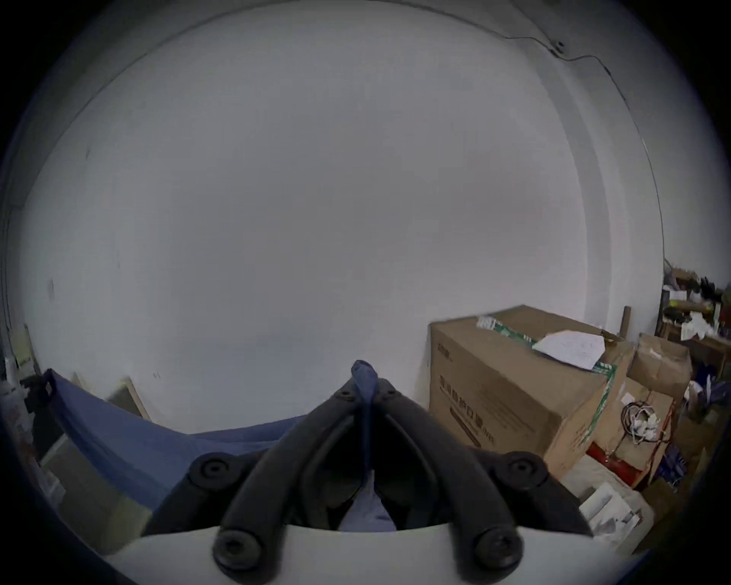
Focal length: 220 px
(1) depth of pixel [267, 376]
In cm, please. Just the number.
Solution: 73.9
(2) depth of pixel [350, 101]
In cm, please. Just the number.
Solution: 61.4
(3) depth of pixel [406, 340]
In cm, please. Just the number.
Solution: 81.0
